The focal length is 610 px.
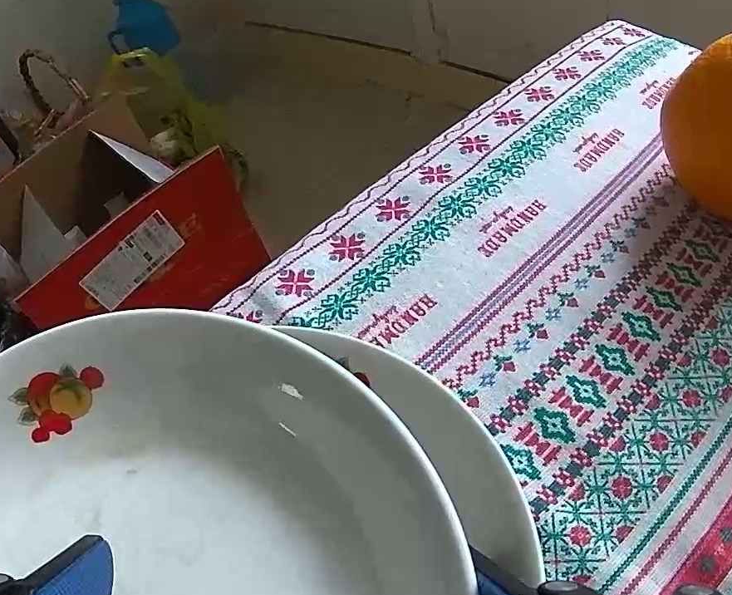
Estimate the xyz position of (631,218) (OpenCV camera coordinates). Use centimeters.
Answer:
(11.5, -3.7, 25.1)

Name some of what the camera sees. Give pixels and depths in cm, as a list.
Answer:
- top plate (199,502): 15.8 cm

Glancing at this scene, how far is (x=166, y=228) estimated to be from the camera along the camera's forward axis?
73.3 centimetres

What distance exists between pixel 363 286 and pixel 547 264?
0.07 metres

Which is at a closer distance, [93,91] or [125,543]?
[125,543]

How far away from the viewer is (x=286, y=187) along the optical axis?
1239 millimetres

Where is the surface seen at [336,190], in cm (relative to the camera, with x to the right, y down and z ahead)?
(-5.3, -20.9, 120.0)

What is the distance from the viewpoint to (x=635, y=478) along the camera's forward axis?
0.18 meters

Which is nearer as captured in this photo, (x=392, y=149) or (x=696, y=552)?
(x=696, y=552)

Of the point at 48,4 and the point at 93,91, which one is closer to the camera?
the point at 93,91

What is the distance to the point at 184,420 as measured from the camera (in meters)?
0.17

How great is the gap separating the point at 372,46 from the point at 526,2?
44.9 cm

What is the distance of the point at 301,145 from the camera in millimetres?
1322

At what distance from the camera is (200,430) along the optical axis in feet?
0.54

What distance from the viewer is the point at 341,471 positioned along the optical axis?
5.70 inches

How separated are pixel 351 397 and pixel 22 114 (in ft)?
5.27

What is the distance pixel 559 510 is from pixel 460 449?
56 mm

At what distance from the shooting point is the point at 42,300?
2.159 feet
